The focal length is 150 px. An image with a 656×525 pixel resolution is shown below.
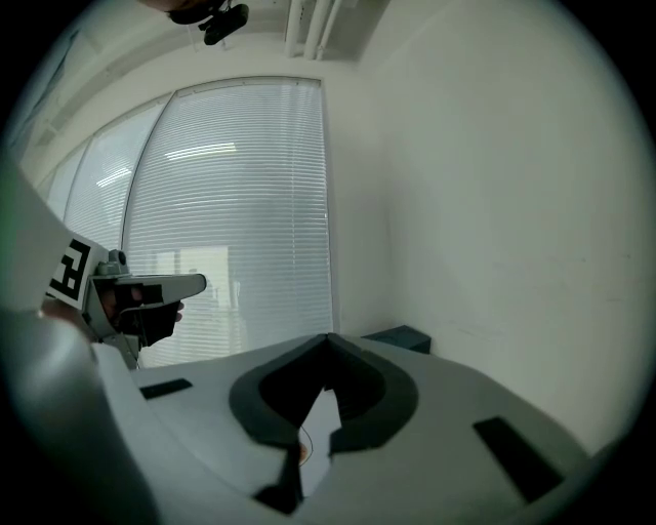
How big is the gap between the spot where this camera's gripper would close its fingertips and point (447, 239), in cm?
49.5

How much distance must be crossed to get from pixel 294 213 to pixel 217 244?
0.353 meters

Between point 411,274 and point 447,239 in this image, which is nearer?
point 447,239

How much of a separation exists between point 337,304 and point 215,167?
2.753 feet

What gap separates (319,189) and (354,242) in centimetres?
29.2

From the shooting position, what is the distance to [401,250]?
62.2 cm

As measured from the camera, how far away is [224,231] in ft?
1.882

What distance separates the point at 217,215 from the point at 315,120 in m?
0.715

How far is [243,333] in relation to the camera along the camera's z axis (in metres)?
0.571

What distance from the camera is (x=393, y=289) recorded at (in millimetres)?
685

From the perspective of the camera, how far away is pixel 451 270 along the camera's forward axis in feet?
1.303

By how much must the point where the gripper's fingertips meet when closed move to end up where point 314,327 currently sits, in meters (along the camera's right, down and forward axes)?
(-0.054, 0.233, 0.525)

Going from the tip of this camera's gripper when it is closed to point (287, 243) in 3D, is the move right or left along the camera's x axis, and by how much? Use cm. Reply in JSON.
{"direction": "left", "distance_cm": 16.4}

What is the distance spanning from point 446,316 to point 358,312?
0.349 m

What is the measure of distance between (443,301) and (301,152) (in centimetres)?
86.1

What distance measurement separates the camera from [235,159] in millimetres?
585

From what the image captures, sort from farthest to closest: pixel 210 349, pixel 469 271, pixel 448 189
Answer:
pixel 210 349
pixel 448 189
pixel 469 271

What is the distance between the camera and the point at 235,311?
0.571m

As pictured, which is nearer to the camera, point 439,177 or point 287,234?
point 439,177

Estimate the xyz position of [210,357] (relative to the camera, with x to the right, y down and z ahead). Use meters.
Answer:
(-0.527, 0.432, 0.526)

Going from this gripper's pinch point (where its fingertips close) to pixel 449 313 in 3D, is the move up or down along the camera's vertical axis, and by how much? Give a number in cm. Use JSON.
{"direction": "down", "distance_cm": 11.0}

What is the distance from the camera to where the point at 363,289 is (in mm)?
663

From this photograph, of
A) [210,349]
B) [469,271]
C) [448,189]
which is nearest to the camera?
[469,271]

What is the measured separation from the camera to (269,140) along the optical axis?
624 mm

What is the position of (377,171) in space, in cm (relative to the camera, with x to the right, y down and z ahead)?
(25.3, -45.8, 71.1)

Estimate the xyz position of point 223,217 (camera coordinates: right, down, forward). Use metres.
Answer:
(-0.444, -0.183, 0.573)
